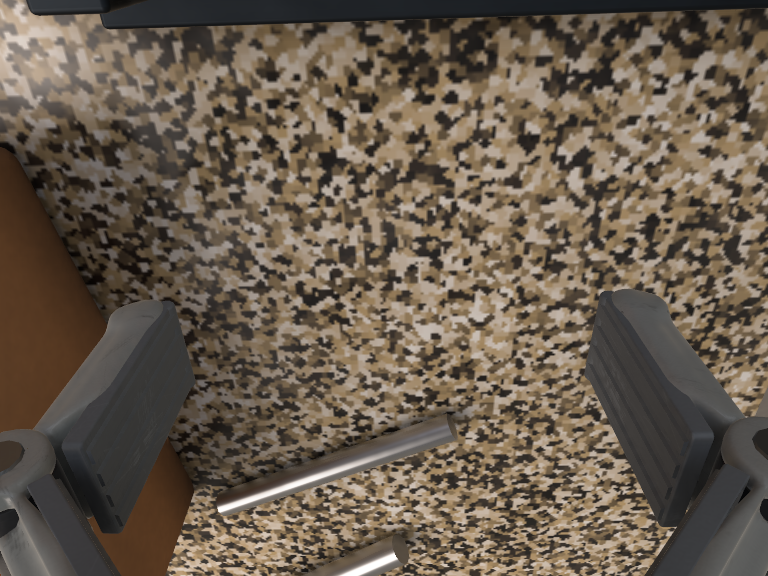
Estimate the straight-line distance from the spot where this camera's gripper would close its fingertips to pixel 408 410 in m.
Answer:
0.20

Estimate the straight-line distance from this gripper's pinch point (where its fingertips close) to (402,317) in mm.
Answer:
160

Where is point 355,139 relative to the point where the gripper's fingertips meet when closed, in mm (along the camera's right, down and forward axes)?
(-13, -75, 109)

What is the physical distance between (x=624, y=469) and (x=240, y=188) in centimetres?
28.6

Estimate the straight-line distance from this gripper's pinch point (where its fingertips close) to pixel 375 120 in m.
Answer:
0.13

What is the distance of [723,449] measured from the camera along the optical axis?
9.0 cm

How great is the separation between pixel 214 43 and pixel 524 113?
0.13m

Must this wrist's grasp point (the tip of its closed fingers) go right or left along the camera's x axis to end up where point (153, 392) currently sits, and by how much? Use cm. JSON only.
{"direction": "left", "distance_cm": 4.9}

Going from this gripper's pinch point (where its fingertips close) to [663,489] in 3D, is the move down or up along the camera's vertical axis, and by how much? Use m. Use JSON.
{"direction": "down", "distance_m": 0.024}

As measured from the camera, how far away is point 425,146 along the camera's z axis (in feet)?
0.81

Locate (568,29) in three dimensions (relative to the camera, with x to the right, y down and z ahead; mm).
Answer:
(72, -100, 220)

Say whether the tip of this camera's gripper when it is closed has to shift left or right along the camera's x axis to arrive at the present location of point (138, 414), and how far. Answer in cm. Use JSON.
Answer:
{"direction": "left", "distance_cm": 4.9}

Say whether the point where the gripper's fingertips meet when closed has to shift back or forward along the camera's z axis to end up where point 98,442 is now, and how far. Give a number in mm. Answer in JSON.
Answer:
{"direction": "back", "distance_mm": 39}

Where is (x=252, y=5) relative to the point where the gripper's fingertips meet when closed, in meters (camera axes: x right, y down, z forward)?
(-0.046, -0.109, 0.060)

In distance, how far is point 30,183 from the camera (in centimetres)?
25.5

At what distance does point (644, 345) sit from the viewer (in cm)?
11.0

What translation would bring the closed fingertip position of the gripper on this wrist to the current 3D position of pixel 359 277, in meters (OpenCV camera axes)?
(-0.013, -0.017, 0.147)

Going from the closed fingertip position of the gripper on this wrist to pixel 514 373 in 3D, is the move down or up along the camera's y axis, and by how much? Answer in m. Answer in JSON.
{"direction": "down", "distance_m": 0.036}

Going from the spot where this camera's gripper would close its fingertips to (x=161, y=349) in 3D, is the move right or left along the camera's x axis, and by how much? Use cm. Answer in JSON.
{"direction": "left", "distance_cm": 4.9}

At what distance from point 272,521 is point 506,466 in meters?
0.16
